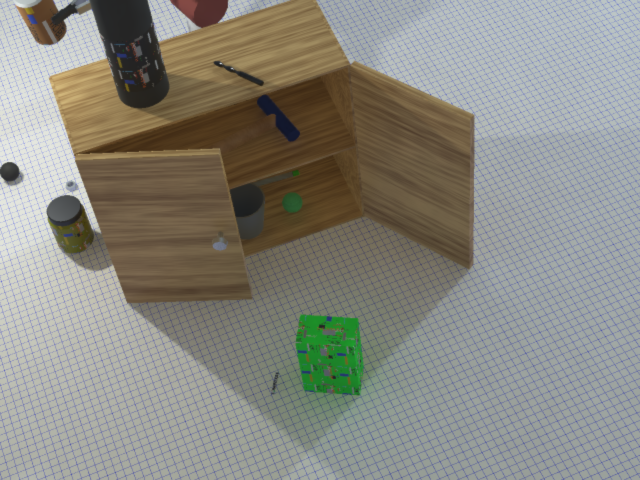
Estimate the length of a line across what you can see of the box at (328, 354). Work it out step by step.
Physical size ~ 11.7 cm
Edges: (297, 352), (362, 357)
Size in the image = sqrt((362 - 297)**2 + (357 - 352)**2) = 65 px
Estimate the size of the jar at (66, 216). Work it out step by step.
Physical size ~ 11.6 cm
Edges: (59, 196), (80, 251)
Size in the image = sqrt((80 - 59)**2 + (251 - 196)**2) = 59 px
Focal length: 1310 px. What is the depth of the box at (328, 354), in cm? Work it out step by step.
Depth = focal length * physical size / size in the image = 1310 * 11.7 / 65 = 235.8 cm
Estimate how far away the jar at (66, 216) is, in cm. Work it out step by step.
Depth = focal length * physical size / size in the image = 1310 * 11.6 / 59 = 257.6 cm
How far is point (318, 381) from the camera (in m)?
2.282
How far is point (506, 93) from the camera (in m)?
2.702
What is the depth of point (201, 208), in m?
2.226
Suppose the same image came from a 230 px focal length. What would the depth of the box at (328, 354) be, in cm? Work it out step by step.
Depth = focal length * physical size / size in the image = 230 * 11.7 / 65 = 41.4 cm
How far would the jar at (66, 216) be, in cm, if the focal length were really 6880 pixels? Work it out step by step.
Depth = focal length * physical size / size in the image = 6880 * 11.6 / 59 = 1352.7 cm
